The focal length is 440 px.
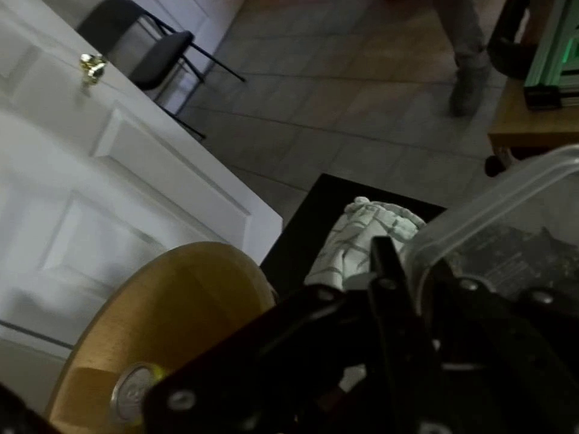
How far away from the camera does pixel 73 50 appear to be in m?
1.274

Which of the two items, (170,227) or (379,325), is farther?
(170,227)

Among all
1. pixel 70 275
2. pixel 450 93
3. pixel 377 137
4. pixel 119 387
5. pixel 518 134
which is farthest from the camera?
pixel 377 137

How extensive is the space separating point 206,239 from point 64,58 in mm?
642

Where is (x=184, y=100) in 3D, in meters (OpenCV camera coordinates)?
(-0.795, -0.890, 3.444)

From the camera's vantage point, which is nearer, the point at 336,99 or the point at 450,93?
the point at 450,93

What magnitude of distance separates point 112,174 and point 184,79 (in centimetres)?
241.7

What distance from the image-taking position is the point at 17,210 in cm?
97.4

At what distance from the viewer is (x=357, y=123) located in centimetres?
204.2

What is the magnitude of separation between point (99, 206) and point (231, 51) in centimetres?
270.4

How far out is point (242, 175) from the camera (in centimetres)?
240.7

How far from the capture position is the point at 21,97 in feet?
3.554

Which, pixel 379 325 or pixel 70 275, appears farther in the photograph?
pixel 70 275

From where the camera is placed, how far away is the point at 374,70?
2.191 m

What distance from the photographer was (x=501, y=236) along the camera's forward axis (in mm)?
162

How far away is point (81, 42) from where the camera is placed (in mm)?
1314

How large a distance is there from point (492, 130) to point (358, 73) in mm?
1820

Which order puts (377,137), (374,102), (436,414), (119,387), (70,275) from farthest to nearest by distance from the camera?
(374,102), (377,137), (70,275), (119,387), (436,414)

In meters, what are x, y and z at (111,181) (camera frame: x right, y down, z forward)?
(-0.469, -0.094, 1.214)

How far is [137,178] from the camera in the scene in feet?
4.253

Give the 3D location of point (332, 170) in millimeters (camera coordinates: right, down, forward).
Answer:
(191, -205, 1959)

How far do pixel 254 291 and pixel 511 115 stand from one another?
0.401 meters

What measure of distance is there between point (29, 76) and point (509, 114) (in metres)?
1.093
